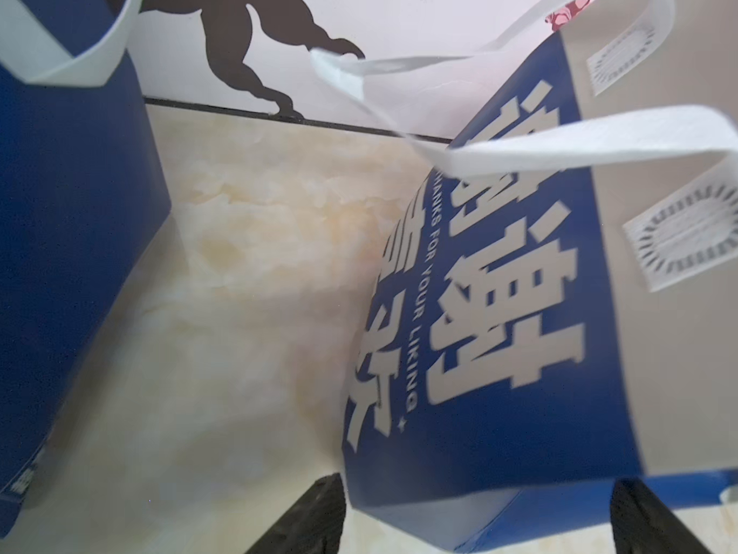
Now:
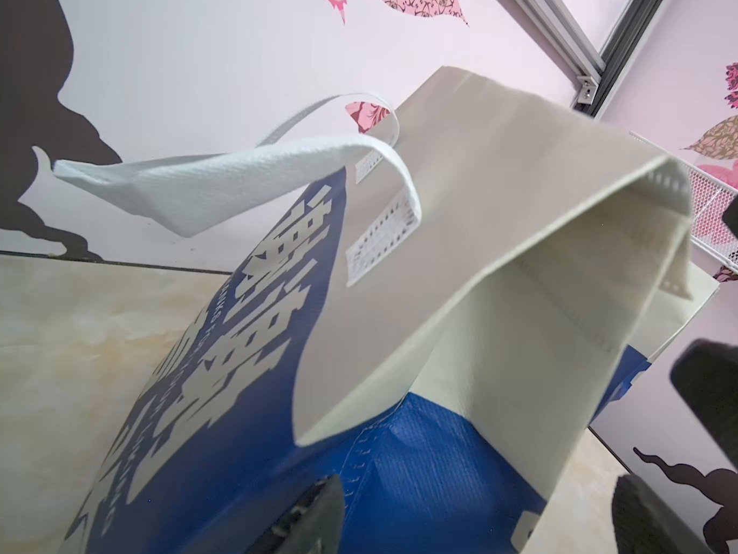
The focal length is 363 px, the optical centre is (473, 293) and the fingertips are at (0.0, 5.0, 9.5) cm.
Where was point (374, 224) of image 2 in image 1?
[667, 202]
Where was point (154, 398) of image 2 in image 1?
[403, 293]
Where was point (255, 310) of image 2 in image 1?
[498, 244]
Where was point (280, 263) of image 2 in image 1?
[501, 182]
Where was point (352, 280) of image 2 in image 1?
[654, 285]
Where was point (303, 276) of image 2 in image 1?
[557, 227]
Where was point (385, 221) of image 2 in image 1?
[689, 207]
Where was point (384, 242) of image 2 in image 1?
[696, 243]
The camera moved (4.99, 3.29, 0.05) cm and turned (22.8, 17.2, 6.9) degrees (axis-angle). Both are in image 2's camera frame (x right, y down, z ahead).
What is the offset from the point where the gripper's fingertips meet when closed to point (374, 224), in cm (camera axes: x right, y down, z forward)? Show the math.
In image 1: (667, 202)
Lens distortion: small
With the camera's turn undone = (667, 202) rotated by (-22.8, -17.2, -6.9) degrees = (537, 337)
Shift in x = 537 - 374 = 163 px
Pixels from centre = 537 - 473 = 64 px
Depth = (focal length * move right - pixels from centre * move ahead) / shift = (363 * 4.99 - 64 * 0.05) / 163 = (1811.37 - 3.2) / 163 = 1808.17 / 163 = 11.1 cm
Right of the camera = (x - centre x) * depth / focal length = (374 - 473) * 11.1 / 363 = -3.0 cm
Down from the camera = (y - centre y) * depth / focal length = (224 - 293) * 11.1 / 363 = -2.1 cm
From the fingertips = (right, down, depth) - fingertips = (-3.0, -2.1, 11.1) - (0.0, 5.0, 9.5) = (-3.0, -7.1, 1.6) cm
Would closing now pinch that exact spot? no
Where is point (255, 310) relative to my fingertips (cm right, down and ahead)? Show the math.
In image 1: (498, 244)
Lens distortion: small
With the camera's turn undone = (498, 244) rotated by (-22.8, -17.2, -6.9) degrees = (388, 397)
Shift in x = 388 - 255 = 133 px
Pixels from centre = 388 - 473 = -85 px
Depth = (focal length * move right - pixels from centre * move ahead) / shift = (363 * 4.99 - (-85) * 0.05) / 133 = (1811.37 - (-4.25)) / 133 = 1815.62 / 133 = 13.7 cm
Right of the camera = (x - centre x) * depth / focal length = (255 - 473) * 13.7 / 363 = -8.2 cm
Down from the camera = (y - centre y) * depth / focal length = (310 - 293) * 13.7 / 363 = 0.6 cm
From the fingertips = (right, down, depth) - fingertips = (-8.2, 0.6, 13.7) - (0.0, 5.0, 9.5) = (-8.2, -4.4, 4.2) cm
Would closing now pinch that exact spot? no
